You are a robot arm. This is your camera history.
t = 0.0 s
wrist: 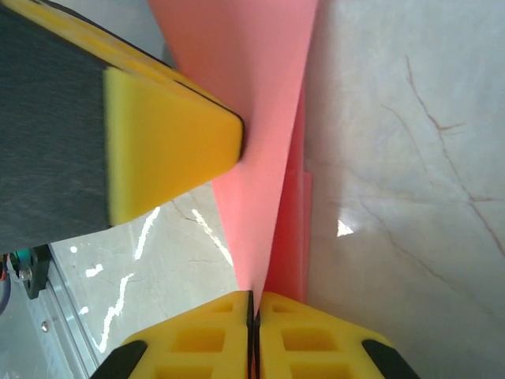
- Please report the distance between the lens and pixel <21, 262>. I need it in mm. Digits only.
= 276
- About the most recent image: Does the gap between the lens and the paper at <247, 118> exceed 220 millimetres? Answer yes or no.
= no
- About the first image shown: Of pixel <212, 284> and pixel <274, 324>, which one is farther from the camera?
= pixel <212, 284>
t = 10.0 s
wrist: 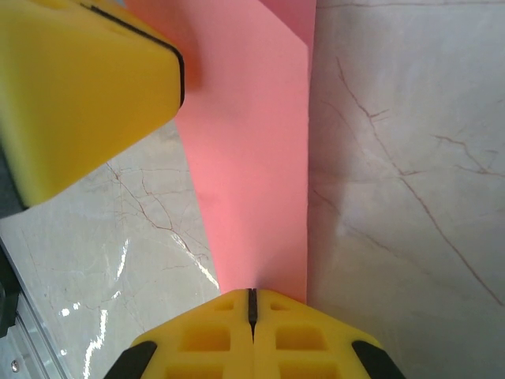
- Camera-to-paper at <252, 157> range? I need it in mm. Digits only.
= 79
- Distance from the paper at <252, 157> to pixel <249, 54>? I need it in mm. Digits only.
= 24
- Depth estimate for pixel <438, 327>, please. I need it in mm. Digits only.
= 67
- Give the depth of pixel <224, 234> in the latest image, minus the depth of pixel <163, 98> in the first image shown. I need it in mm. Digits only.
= 27
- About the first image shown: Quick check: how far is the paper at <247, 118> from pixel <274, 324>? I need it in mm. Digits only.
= 56
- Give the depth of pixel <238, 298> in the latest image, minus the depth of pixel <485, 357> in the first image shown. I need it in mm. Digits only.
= 23
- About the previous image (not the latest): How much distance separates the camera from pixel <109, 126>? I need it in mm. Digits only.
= 63
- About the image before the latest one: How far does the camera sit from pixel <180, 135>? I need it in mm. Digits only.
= 73
